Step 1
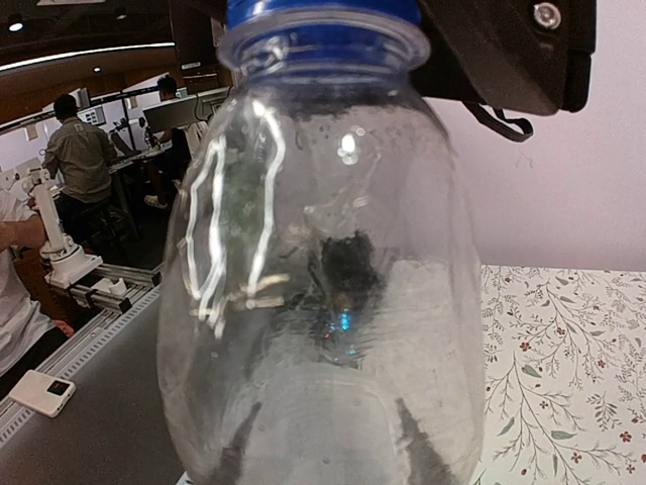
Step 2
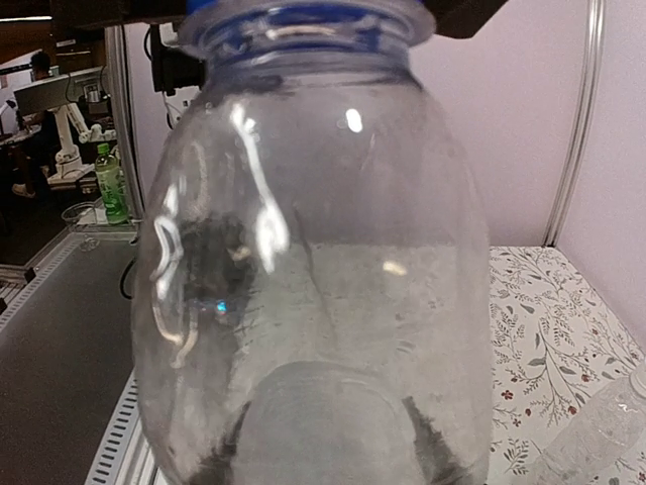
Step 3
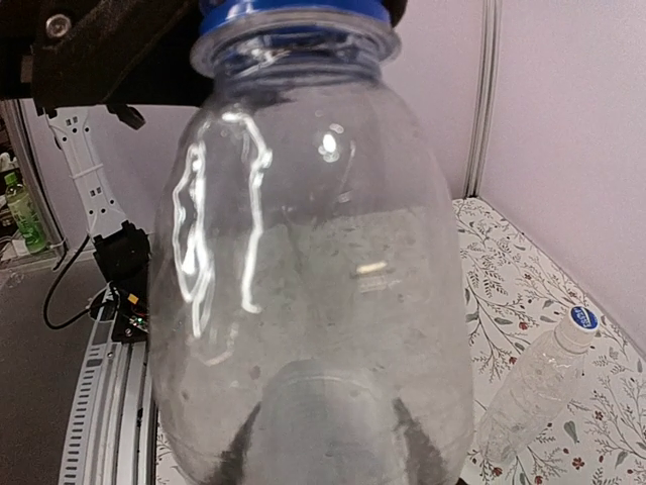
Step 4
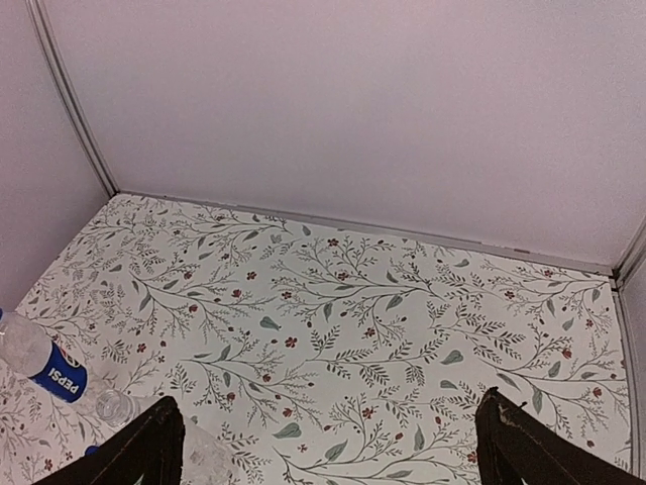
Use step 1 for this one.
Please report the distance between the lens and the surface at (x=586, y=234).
57.9 centimetres
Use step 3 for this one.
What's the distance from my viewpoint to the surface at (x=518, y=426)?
24.7 centimetres
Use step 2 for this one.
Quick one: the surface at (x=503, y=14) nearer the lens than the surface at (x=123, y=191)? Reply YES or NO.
YES
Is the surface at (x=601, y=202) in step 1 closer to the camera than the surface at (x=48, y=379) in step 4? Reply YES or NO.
NO
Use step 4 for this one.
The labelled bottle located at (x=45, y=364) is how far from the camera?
28.6 centimetres
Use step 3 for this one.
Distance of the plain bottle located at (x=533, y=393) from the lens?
22.7 centimetres
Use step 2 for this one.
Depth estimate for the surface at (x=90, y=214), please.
74.9 centimetres
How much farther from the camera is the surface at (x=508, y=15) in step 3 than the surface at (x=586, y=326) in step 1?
12.1 centimetres
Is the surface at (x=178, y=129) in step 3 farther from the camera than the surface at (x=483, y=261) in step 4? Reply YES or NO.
YES
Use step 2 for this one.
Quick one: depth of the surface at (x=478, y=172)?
69.6 centimetres
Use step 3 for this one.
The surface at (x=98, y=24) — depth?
4.3 centimetres
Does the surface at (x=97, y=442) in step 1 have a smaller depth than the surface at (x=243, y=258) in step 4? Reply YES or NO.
YES
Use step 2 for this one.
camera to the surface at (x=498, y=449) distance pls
32.2 centimetres
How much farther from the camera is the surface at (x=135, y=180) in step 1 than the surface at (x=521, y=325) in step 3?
295.9 centimetres
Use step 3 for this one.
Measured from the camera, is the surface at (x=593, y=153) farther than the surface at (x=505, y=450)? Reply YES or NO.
YES
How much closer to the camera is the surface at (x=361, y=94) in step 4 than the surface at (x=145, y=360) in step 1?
6.8 centimetres
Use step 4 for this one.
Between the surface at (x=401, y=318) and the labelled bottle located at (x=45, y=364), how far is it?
46.2 centimetres
